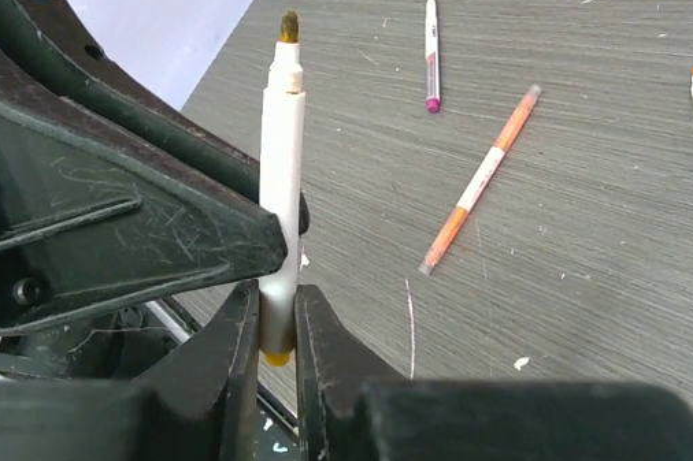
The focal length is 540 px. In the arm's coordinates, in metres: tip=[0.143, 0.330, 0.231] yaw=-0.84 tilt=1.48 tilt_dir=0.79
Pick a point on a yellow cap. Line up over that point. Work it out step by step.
Yellow cap: pixel (275, 360)
Spot straight below the gripper: (278, 295)
Offset right in the picture ≈ 0.000 m
Offset up in the picture ≈ -0.019 m
Picture right, in the arm's axes = (cos(yaw), sin(yaw)) = (cos(-0.84), sin(-0.84)) = (0.667, -0.745)
Picture up, in the arm's axes = (-sin(yaw), cos(yaw)) = (0.745, 0.667)
Move = offset right × picture right + offset up × picture up = 0.000 × (0.667, -0.745) + (-0.019) × (0.745, 0.667) = (-0.014, -0.013) m
Goal = tip + move = (0.143, 0.330) + (-0.014, -0.013) = (0.129, 0.317) m
Distance to move = √((-0.014)² + (-0.013)²) = 0.019 m
Already lined up (within 0.02 m)? 0.019 < 0.02, so yes
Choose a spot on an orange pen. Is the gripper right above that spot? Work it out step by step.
Orange pen: pixel (522, 111)
Spot straight below the gripper: (278, 295)
Offset right in the picture ≈ 0.055 m
Offset up in the picture ≈ 0.208 m
Picture right, in the arm's axes = (cos(yaw), sin(yaw)) = (cos(-0.84), sin(-0.84)) = (0.667, -0.745)
Picture up, in the arm's axes = (-sin(yaw), cos(yaw)) = (0.745, 0.667)
Move = offset right × picture right + offset up × picture up = 0.055 × (0.667, -0.745) + 0.208 × (0.745, 0.667) = (0.192, 0.098) m
Goal = tip + move = (0.143, 0.330) + (0.192, 0.098) = (0.335, 0.428) m
Distance to move = √(0.192² + 0.098²) = 0.216 m
Lined up (within 0.02 m)? 0.216 ≥ 0.02, so no
